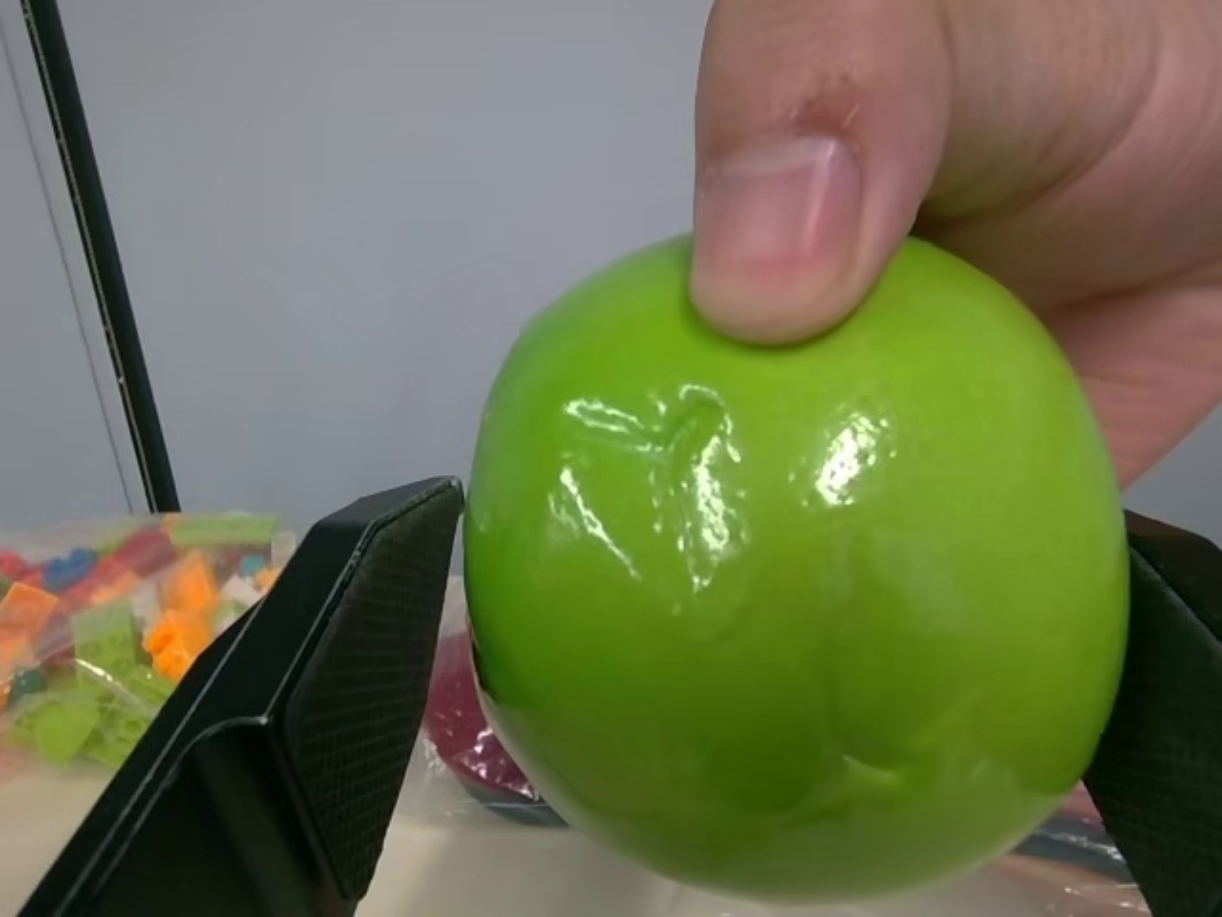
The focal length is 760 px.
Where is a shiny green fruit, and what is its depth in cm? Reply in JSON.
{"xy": [793, 575], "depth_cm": 6.4}
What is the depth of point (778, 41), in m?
0.065
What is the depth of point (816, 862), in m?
0.071
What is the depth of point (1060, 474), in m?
0.066
